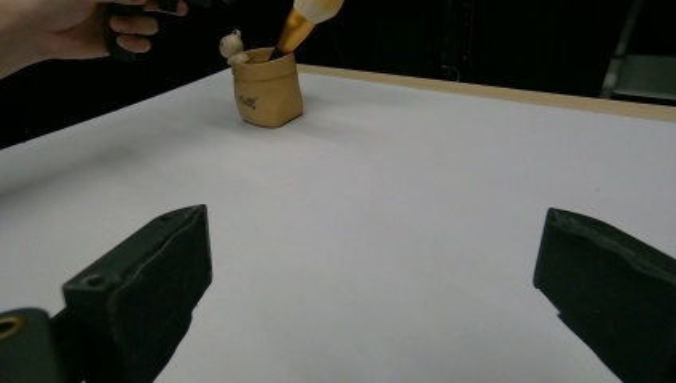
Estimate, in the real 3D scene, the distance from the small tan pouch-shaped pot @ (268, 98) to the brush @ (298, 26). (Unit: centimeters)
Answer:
8.4 cm.
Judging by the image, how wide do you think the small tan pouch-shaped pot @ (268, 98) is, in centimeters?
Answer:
7.7 cm.
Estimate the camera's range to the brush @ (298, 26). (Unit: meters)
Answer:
0.374 m.
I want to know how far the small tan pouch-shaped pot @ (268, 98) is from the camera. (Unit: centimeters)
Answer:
39.9 cm.
